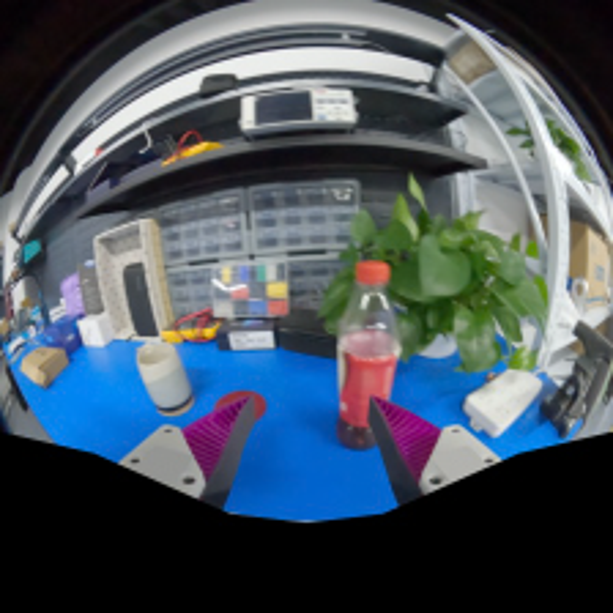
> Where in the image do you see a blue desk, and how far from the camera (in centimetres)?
column 275, row 411, 34.1 centimeters
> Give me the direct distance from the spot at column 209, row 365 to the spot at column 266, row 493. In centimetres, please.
33.7 centimeters
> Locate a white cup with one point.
column 162, row 376
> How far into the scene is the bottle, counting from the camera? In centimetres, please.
20.3 centimeters
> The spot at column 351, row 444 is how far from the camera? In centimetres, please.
25.0 centimeters
